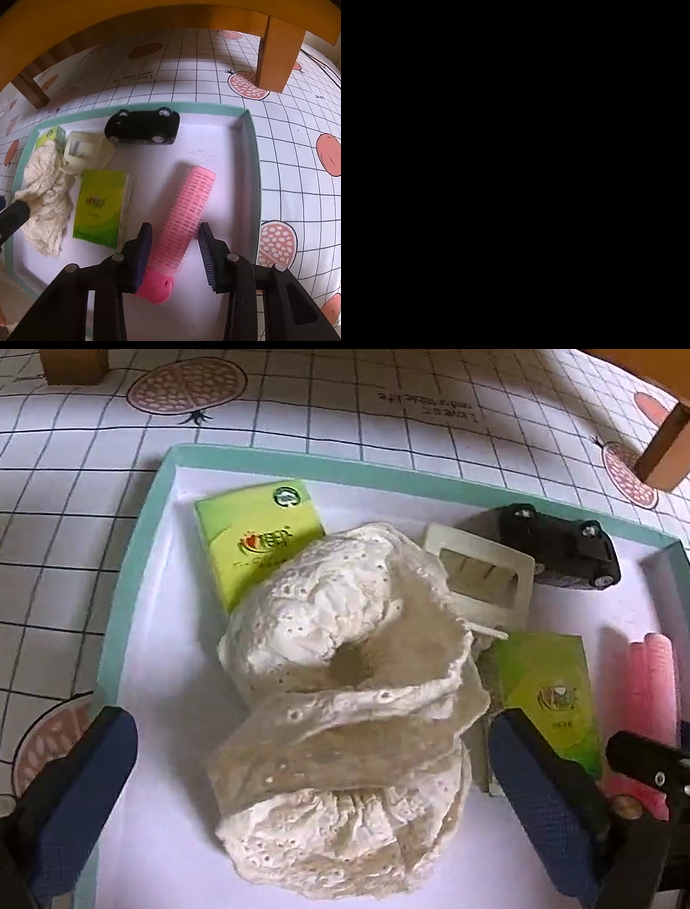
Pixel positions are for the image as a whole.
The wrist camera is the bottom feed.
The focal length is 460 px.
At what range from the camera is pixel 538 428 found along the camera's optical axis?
280mm

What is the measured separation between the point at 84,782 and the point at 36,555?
0.14 metres

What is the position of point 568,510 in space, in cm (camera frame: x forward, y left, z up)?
(20.7, -11.6, 5.8)

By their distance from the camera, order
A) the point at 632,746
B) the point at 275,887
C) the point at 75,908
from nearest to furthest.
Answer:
the point at 75,908 < the point at 275,887 < the point at 632,746

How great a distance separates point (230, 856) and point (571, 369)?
459 millimetres

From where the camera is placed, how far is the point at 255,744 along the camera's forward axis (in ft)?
0.40

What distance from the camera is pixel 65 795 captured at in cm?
7.0

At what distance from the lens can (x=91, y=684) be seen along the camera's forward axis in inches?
6.17

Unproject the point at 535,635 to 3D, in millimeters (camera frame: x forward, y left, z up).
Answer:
(177, -79, -4)

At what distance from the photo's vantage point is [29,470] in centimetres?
18.6

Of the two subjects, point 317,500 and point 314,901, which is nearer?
point 314,901

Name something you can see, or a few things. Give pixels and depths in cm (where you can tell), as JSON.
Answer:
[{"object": "black car", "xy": [563, 545], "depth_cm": 20.0}, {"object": "lace cloth", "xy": [348, 715]}, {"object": "cream clip", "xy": [482, 567], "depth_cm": 17.8}, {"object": "tray", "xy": [134, 567], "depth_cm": 15.3}, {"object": "pink roller", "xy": [647, 684], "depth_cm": 18.0}]

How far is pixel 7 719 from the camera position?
142 millimetres

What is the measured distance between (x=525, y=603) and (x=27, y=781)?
0.21 metres

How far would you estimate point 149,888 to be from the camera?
0.13 m

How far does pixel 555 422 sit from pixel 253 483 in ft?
0.79

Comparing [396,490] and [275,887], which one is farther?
[396,490]

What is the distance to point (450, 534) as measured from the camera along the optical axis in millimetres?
177
